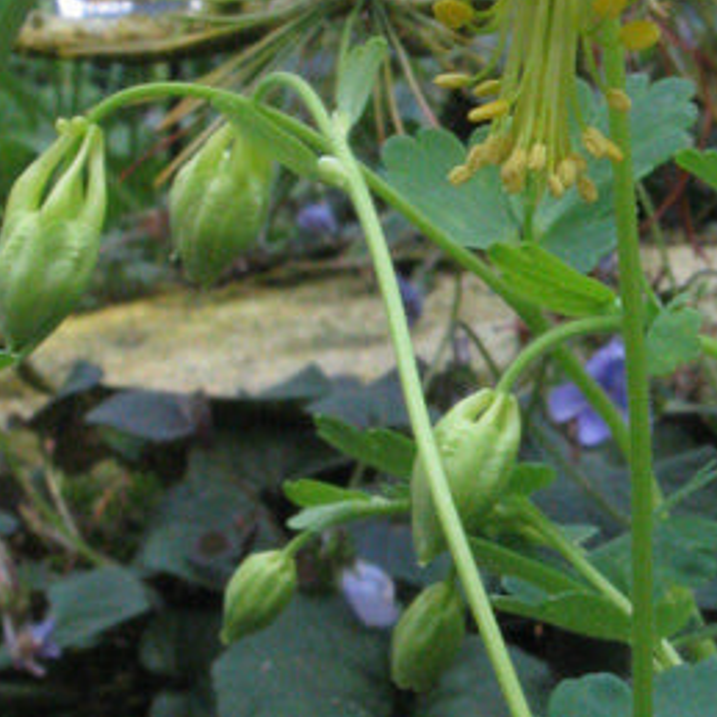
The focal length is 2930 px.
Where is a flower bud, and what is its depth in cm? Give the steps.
Location: (51, 236)
Opposite edges: (15, 347), (84, 120)
Apparent span = sqrt((84 - 15)**2 + (347 - 120)**2) = 237 px
Physical span ~ 1.5 cm
Distance from the camera = focal length * physical span / apparent span = 2930 * 1.5 / 237 = 18.5 cm
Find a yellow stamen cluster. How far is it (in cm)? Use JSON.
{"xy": [538, 76], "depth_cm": 16.5}
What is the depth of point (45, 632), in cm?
31.2
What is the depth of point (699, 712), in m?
0.181
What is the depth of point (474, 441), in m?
0.181
